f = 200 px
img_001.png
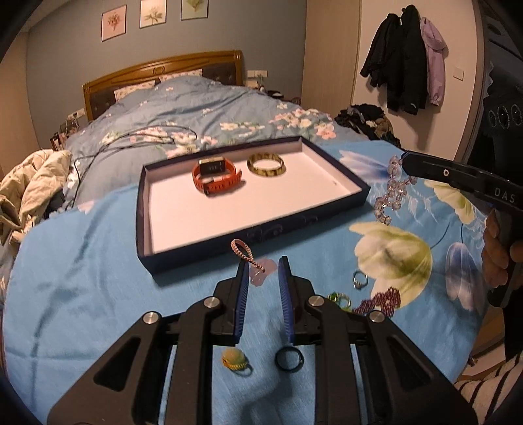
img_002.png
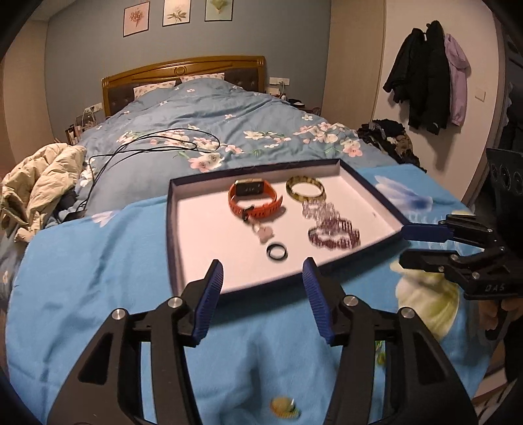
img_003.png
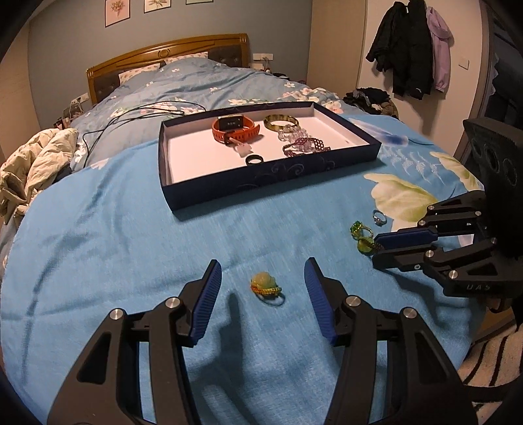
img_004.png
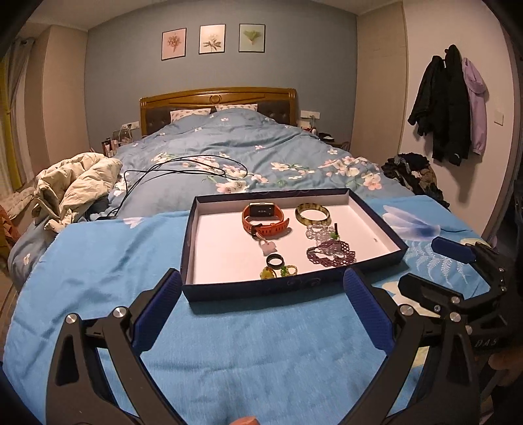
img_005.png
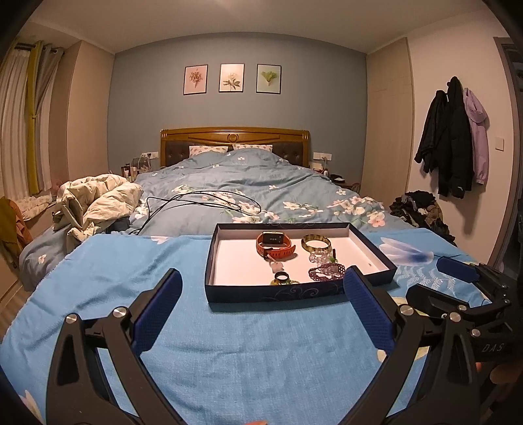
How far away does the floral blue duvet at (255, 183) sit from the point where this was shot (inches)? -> 49.7
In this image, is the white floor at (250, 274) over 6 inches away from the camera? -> Yes
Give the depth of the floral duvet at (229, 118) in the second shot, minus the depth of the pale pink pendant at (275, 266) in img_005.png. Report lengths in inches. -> 27.7
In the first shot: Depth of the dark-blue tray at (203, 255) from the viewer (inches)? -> 7.5
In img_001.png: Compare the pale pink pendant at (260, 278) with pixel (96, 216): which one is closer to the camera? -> pale pink pendant at (260, 278)
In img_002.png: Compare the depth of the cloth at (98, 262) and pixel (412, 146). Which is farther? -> pixel (412, 146)
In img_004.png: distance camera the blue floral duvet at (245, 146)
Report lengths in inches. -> 45.2
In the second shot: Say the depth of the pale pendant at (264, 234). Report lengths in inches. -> 9.1
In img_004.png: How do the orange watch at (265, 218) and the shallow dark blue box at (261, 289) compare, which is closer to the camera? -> shallow dark blue box
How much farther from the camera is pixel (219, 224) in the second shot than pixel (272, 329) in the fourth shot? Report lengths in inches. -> 2.8
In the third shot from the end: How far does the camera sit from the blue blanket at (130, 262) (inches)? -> 5.6
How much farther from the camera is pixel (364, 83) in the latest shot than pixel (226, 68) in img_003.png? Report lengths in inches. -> 24.9
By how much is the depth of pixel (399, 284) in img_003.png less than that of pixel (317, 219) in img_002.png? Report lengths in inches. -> 5.0
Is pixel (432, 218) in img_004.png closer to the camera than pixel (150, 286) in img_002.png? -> No
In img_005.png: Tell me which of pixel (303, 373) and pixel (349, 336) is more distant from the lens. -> pixel (349, 336)
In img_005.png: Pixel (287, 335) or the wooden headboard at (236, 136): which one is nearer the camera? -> pixel (287, 335)
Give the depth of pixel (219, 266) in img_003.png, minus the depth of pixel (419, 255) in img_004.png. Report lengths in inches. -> -5.3
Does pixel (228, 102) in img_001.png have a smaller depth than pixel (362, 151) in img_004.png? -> Yes
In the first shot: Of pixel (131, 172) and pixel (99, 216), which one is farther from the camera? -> pixel (131, 172)
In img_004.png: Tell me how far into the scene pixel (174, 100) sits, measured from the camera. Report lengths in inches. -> 72.5
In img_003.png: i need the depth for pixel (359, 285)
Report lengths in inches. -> 5.4
